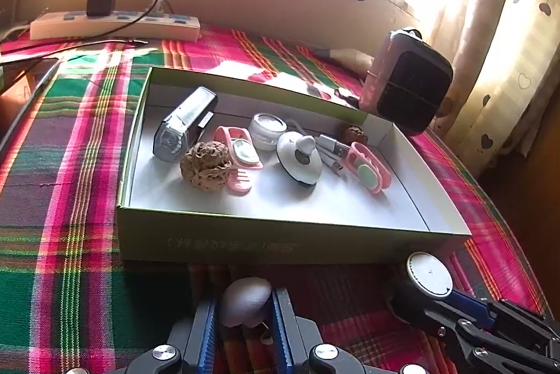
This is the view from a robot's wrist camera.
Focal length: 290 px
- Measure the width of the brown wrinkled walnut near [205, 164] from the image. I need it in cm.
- The brown wrinkled walnut near [205, 164]: about 2.8 centimeters.
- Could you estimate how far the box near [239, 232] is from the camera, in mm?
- 122 millimeters.
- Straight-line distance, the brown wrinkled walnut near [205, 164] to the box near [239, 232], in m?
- Around 0.048 meters, point to point.
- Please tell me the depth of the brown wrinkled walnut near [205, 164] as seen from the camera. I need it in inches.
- It's roughly 5.9 inches from the lens.
